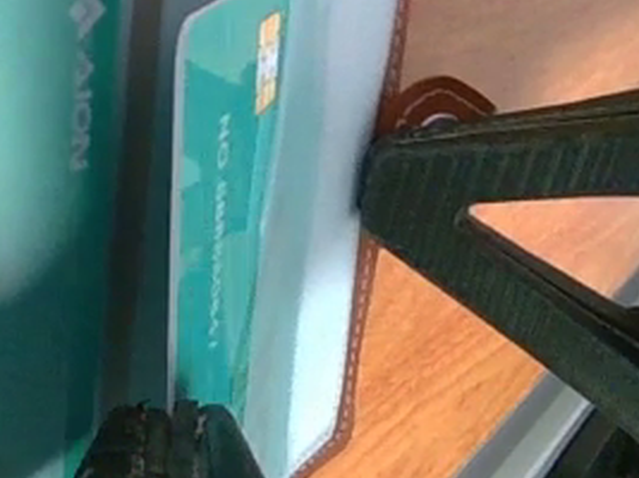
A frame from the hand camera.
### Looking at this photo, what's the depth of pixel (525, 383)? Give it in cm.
Around 30.6 cm.

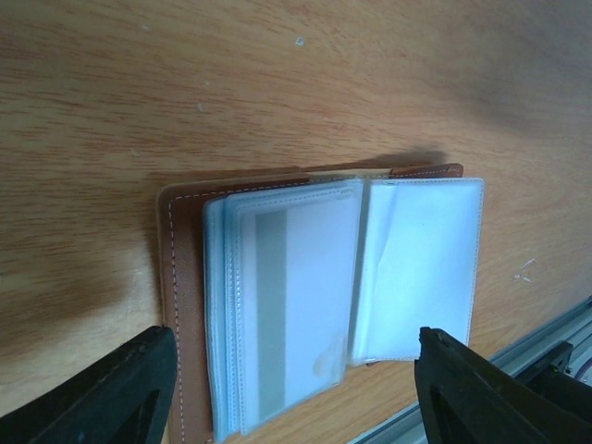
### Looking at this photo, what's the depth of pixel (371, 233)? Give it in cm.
Around 15.9 cm.

